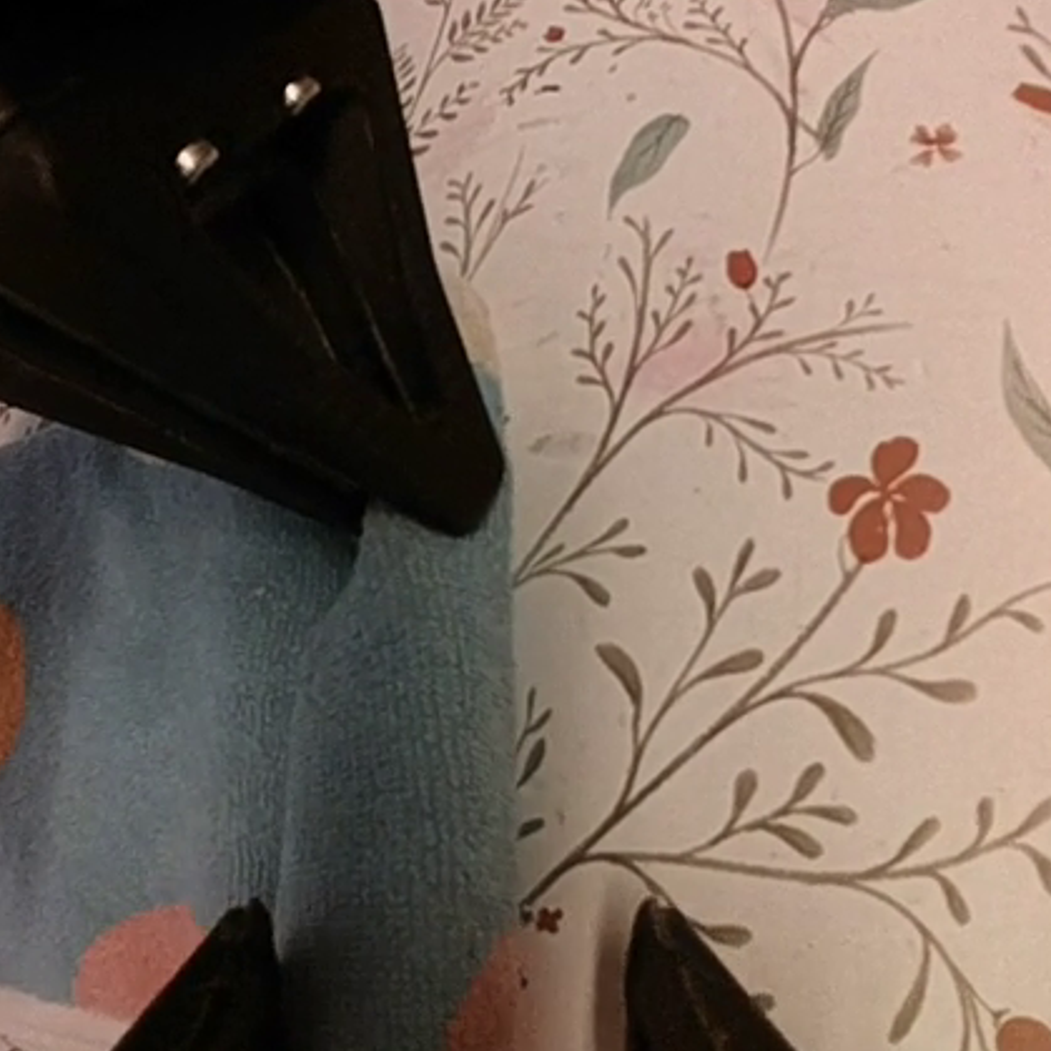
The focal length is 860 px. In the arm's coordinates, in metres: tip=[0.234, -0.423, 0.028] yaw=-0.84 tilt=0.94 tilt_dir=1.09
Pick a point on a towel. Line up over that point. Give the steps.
Towel: pixel (119, 698)
Where the gripper would land: (476, 940)
Gap right in the image: about -0.083 m
Gap up in the image: about 0.039 m
Image right, in the arm's axes = (cos(yaw), sin(yaw)) = (cos(-0.84), sin(-0.84)) = (0.667, -0.745)
Image up, in the arm's axes = (-sin(yaw), cos(yaw)) = (0.745, 0.667)
Move = gap right * image right + gap up * image up = -0.083 * (0.667, -0.745) + 0.039 * (0.745, 0.667) = (-0.026, 0.088) m
Target = tip + move = (0.234, -0.423) + (-0.026, 0.088) = (0.208, -0.335) m
Length of the move = sqrt((-0.026)^2 + 0.088^2) = 0.092 m
Lined up already (within 0.02 m)? 0.092 >= 0.02, so no
